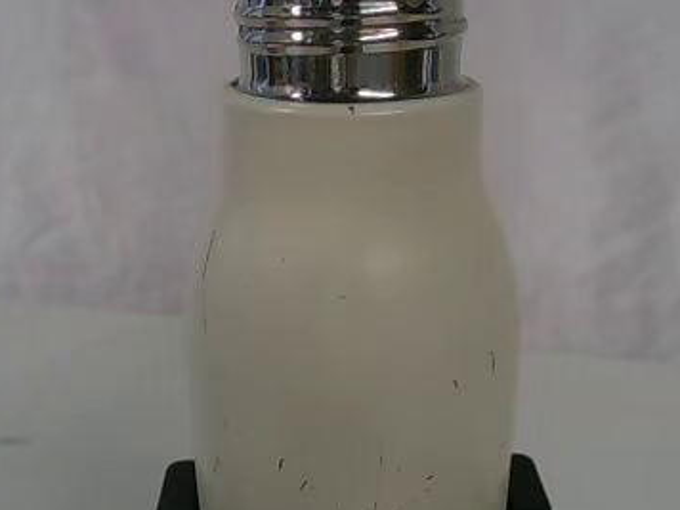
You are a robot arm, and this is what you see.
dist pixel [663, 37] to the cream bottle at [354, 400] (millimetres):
440
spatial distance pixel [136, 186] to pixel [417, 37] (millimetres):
490
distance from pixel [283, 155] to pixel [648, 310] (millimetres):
476
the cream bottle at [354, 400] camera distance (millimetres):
131
